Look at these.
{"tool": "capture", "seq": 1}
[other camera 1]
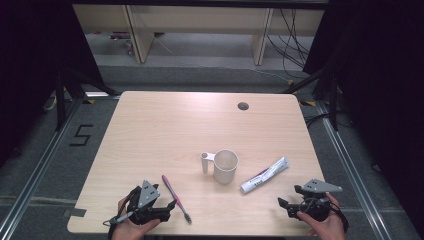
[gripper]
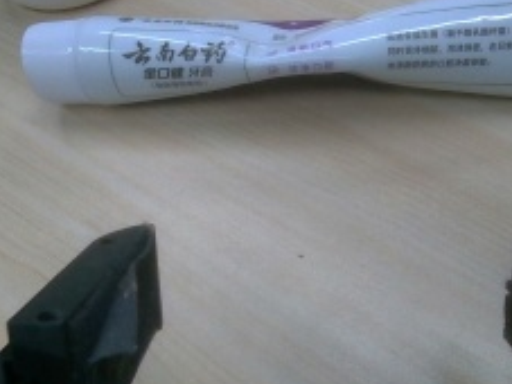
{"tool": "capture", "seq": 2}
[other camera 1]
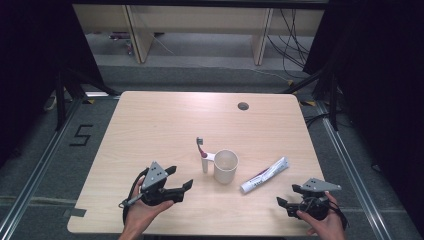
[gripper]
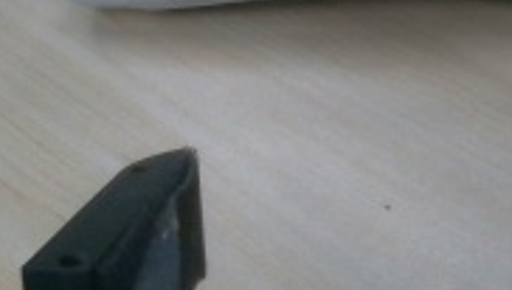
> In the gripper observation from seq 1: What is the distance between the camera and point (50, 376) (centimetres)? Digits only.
6.4
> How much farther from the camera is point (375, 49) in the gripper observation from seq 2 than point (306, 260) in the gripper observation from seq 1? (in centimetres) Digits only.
2.1
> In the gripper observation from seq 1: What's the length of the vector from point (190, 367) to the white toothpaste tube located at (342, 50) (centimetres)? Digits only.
10.1
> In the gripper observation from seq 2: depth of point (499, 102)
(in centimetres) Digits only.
14.6
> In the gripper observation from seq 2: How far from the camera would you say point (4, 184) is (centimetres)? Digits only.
16.7
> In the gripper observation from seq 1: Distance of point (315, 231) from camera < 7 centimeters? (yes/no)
no
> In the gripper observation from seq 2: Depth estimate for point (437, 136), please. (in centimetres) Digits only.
14.6
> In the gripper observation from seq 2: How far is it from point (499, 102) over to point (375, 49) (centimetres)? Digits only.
3.6
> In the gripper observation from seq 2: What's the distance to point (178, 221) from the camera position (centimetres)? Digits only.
9.1
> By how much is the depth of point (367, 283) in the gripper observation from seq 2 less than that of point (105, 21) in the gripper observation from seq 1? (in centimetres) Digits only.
3.4
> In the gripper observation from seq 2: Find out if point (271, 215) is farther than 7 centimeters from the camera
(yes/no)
yes
